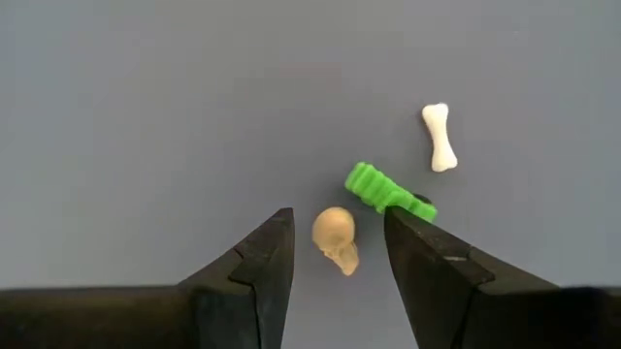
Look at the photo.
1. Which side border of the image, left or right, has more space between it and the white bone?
Left
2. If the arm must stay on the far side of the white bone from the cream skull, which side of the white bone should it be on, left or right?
Right
